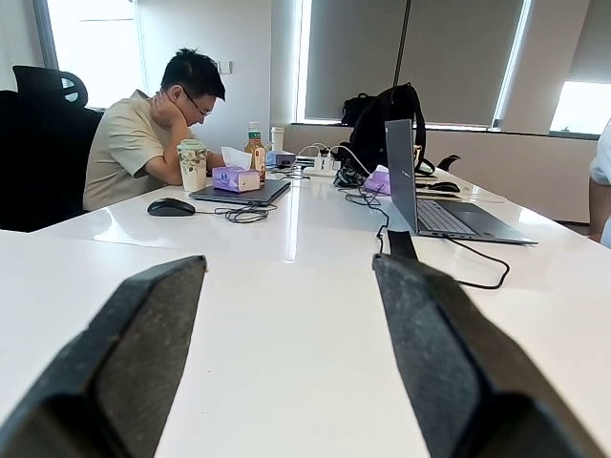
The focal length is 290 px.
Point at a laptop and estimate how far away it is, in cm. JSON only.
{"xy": [260, 197], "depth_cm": 80.9}
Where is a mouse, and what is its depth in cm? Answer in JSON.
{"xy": [164, 207], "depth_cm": 68.5}
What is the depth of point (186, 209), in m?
0.69
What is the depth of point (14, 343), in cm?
28.7
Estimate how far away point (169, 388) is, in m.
0.08
